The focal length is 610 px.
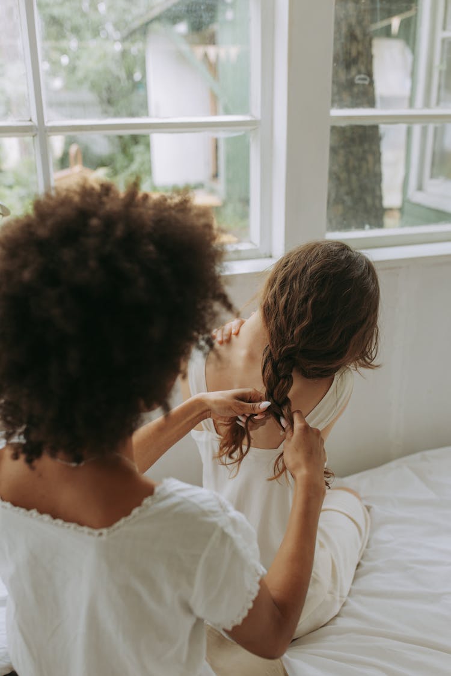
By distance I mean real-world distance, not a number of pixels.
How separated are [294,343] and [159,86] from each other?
2.90 feet

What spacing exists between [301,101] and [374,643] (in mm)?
1293

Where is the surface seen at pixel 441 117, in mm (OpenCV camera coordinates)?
(659, -675, 1879)

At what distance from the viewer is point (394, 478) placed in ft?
5.92

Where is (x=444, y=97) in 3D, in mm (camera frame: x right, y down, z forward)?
(724, -797, 2035)

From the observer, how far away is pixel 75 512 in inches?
27.9

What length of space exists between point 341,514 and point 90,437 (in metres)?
1.04

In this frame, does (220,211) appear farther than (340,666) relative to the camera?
Yes

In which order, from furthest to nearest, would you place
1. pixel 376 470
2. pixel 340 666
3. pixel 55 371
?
pixel 376 470 → pixel 340 666 → pixel 55 371

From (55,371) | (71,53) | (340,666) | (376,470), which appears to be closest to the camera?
(55,371)

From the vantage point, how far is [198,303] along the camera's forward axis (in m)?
0.69

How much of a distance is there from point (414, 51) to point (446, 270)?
2.32ft

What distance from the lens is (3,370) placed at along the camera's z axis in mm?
650

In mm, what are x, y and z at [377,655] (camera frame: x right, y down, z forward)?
(298, 624, 1207)

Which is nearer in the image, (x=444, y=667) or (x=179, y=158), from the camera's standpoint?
(x=444, y=667)

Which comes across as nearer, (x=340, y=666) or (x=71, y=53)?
(x=340, y=666)

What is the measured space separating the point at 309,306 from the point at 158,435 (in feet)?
1.22

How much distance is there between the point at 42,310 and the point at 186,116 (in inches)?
47.7

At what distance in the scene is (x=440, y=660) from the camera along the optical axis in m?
1.19

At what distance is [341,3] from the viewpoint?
5.70ft

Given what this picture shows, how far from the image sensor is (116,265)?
24.3 inches

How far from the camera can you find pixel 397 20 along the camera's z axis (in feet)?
6.11

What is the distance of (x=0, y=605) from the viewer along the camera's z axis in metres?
1.24
